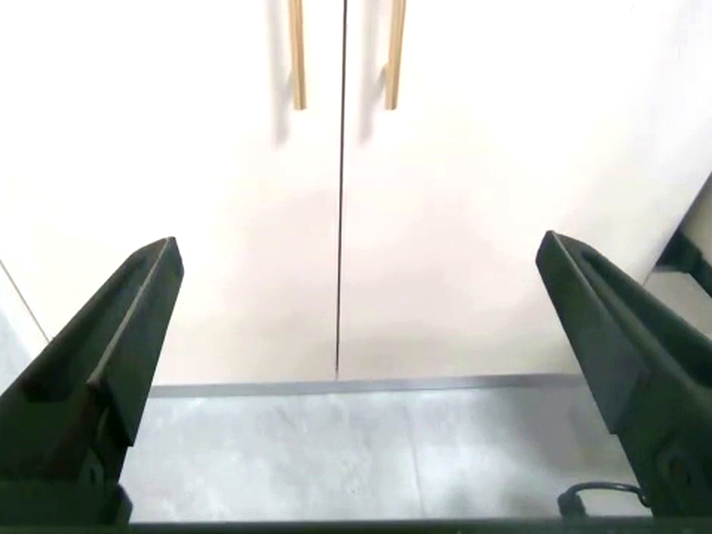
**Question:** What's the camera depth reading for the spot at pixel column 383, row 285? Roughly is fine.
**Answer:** Around 630 mm.

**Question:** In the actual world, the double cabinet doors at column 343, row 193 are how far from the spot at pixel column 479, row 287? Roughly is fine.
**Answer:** They're about 245 mm apart.

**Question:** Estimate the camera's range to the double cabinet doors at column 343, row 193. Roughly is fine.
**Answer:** Approximately 521 mm.

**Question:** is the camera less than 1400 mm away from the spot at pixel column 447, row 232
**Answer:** Yes

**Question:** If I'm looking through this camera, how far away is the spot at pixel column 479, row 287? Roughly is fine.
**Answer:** 651 mm.

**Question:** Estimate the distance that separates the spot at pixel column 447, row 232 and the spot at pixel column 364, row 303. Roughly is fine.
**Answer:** They're about 152 mm apart.

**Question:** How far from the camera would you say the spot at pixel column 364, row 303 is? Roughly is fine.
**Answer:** 653 mm.

